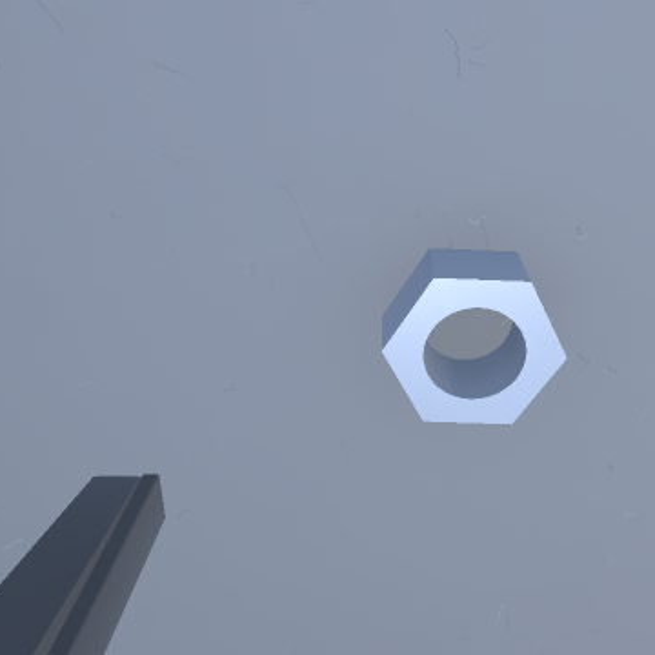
What direction, left or right, puts the gripper in line with point x=22, y=35?
left
What's the left-right and up-down distance between where the gripper is pointing and point x=324, y=555, in mm? Number only. Use signs: + is right and up.
-30, -63
Is the nut less than 100mm from where the fingers end?
Yes.
